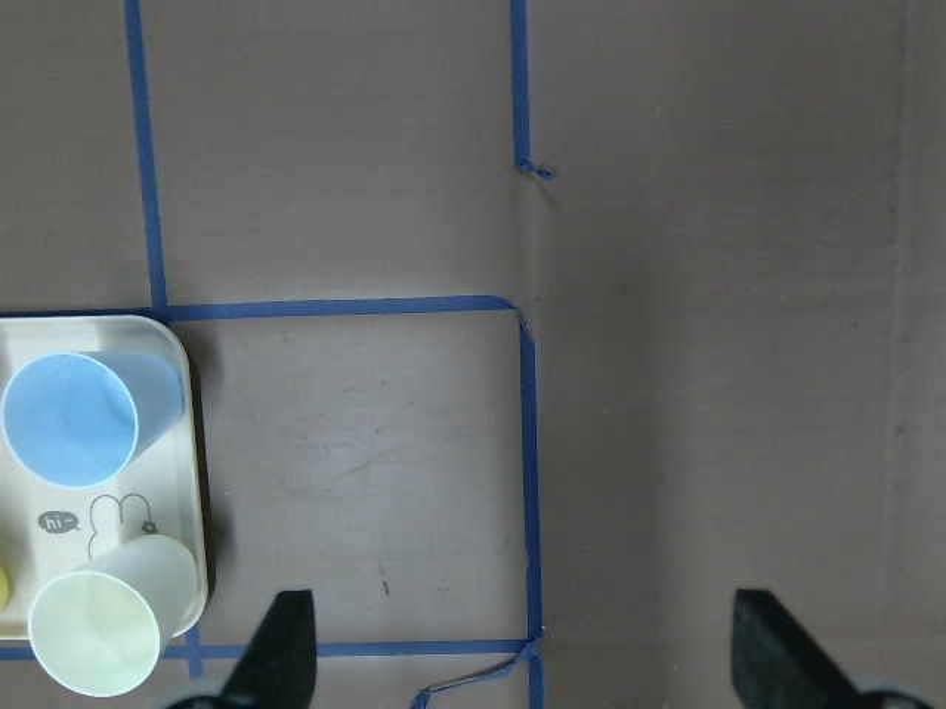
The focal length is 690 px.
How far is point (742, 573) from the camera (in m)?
0.470
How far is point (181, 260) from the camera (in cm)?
44.8
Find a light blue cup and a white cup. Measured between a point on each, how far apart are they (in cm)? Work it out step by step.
Light blue cup: pixel (83, 412), depth: about 43.6 cm
White cup: pixel (104, 621), depth: about 45.1 cm
Gap in the image plane: about 13.9 cm
Depth gap = 45.1 - 43.6 = 1.5 cm
Total distance = sqrt(gap in the image plane^2 + depth gap^2) = sqrt(13.9^2 + 1.5^2) = 14.0 cm
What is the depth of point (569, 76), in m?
0.428
